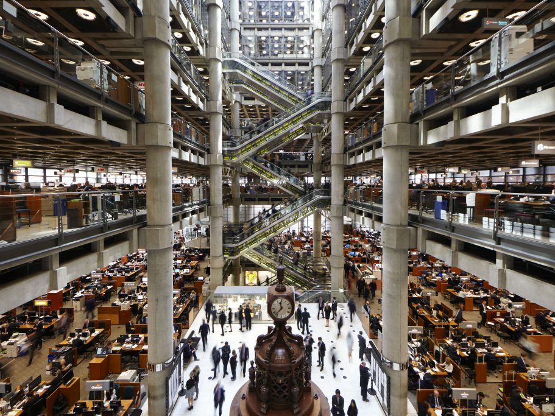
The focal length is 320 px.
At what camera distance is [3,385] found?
9.47 metres

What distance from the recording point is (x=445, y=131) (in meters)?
8.50

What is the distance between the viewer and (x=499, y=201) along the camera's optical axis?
267 inches

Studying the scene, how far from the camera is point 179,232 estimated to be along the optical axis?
36458mm

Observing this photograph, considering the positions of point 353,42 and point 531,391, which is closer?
point 531,391

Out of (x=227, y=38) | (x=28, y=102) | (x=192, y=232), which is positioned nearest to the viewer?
(x=28, y=102)

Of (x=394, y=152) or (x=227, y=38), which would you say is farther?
(x=227, y=38)

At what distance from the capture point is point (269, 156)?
1525 inches

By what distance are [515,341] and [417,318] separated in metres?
4.08

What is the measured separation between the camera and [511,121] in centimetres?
605

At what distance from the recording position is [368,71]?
571 inches

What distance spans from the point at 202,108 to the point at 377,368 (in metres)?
15.1

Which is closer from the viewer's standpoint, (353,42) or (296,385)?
(296,385)

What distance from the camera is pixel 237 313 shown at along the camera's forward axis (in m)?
14.8

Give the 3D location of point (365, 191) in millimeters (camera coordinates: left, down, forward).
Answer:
(-4367, -814, 15839)

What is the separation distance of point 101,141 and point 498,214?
32.7 ft

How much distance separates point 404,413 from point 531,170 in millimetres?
30296

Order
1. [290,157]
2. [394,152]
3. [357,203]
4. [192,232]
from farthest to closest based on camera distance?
1. [290,157]
2. [192,232]
3. [357,203]
4. [394,152]

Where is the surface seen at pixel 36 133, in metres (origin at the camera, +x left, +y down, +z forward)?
(5.52, -1.71, 7.38)

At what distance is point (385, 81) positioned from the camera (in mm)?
9805

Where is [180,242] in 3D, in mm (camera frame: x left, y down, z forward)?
(10662, 3753, 35331)

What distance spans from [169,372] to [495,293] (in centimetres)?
1797

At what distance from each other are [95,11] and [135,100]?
2.34 m
